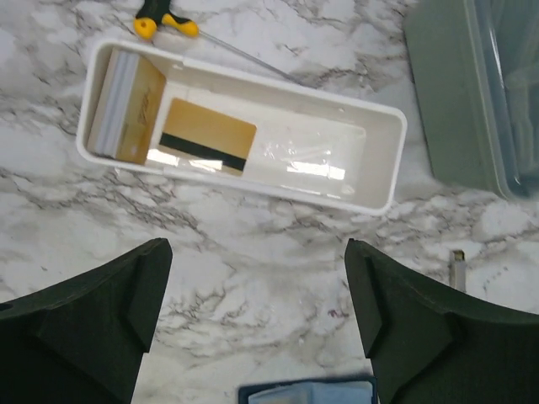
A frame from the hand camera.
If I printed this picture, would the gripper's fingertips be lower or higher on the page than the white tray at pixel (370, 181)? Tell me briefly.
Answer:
In the picture, the gripper's fingertips appear lower than the white tray at pixel (370, 181).
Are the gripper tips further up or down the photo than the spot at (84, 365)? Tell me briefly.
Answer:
The gripper tips are further up in the photo.
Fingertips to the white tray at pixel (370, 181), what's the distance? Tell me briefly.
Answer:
The white tray at pixel (370, 181) sits 21.8 centimetres from the gripper's fingertips.
